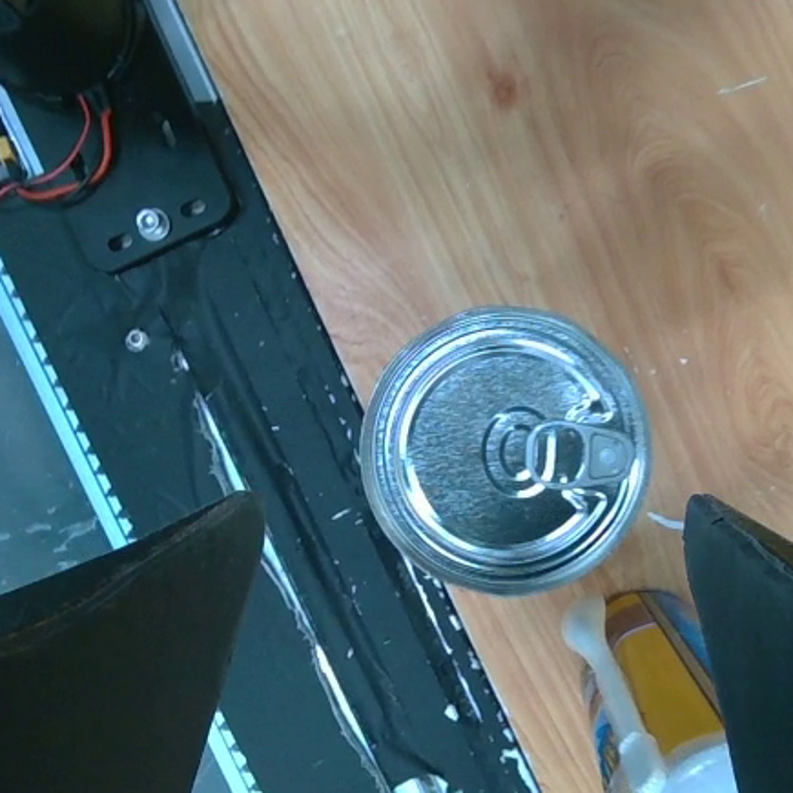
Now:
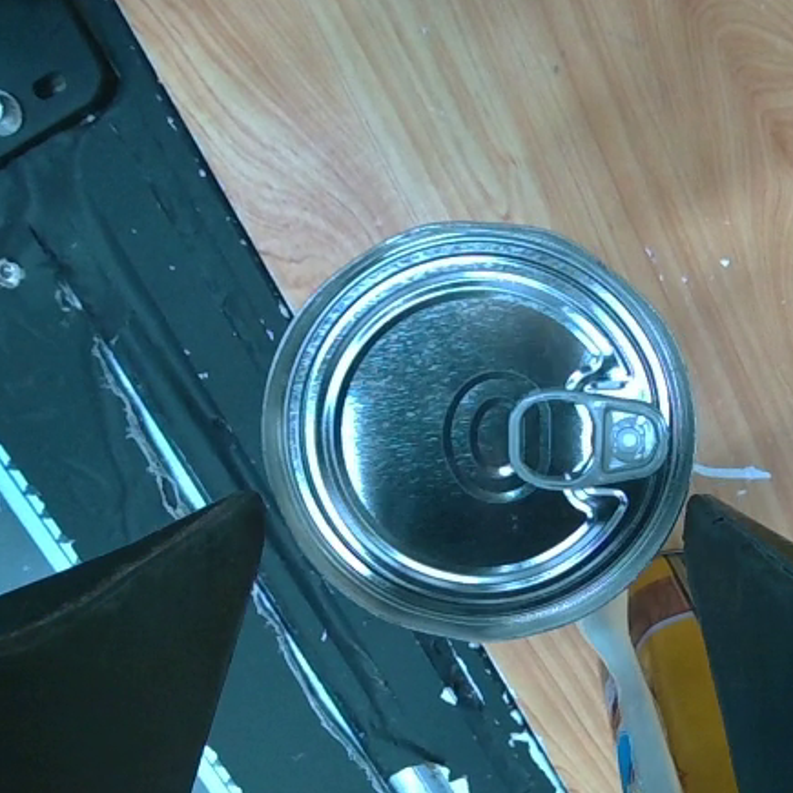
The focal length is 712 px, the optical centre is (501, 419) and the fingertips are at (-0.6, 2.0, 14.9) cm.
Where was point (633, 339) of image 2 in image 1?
[613, 388]
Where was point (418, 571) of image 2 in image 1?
[458, 544]
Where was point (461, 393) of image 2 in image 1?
[495, 420]
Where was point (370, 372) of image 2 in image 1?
[435, 402]
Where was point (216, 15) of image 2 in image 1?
[317, 166]
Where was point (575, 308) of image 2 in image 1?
[574, 366]
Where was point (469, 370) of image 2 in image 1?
[502, 404]
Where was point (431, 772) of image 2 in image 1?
[431, 784]
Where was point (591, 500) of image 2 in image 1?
[581, 498]
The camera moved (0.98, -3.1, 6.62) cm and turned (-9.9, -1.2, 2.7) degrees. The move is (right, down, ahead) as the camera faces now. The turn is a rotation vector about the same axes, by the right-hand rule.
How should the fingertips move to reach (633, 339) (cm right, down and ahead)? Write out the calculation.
Match in image 1: (613, 388)
Lens distortion: small
Without the rotation = (613, 388) rotated by (9.9, 1.2, -2.7) degrees = (627, 256)
Parallax in y = 256 − 339 = -83 px
Pixels from centre = 256 − 419 = -163 px
Depth = (focal length × move down − pixels from centre × move ahead) / parallax = (712 × (-3.1) − (-163) × 6.62) / (-83) = (-2207.2 − (-1079.06)) / (-83) = -1128.14 / (-83) = 13.6 cm
Right of the camera = (x − centre x) × depth / focal length = (633 − 501) × 13.6 / 712 = 2.5 cm
Down from the camera = (y − centre y) × depth / focal length = (339 − 419) × 13.6 / 712 = -1.5 cm
Offset = (right, down, depth) − fingertips = (2.5, -1.5, 13.6) − (-0.6, 2.0, 14.9) = (3.1, -3.5, -1.3) cm
Is that point where the fingertips would close? no
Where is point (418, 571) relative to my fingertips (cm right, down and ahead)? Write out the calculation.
Match in image 1: (458, 544)
Lens distortion: small
Without the rotation = (458, 544) rotated by (9.9, 1.2, -2.7) degrees = (476, 421)
Parallax in y = 421 − 571 = -150 px
Pixels from centre = 421 − 419 = 2 px
Depth = (focal length × move down − pixels from centre × move ahead) / parallax = (712 × (-3.1) − 2 × 6.62) / (-150) = (-2207.2 − 13.24) / (-150) = -2220.44 / (-150) = 14.8 cm
Right of the camera = (x − centre x) × depth / focal length = (418 − 501) × 14.8 / 712 = -1.7 cm
Down from the camera = (y − centre y) × depth / focal length = (571 − 419) × 14.8 / 712 = 3.2 cm
Offset = (right, down, depth) − fingertips = (-1.7, 3.2, 14.8) − (-0.6, 2.0, 14.9) = (-1.1, 1.2, -0.1) cm
Is that point where the fingertips would close? yes
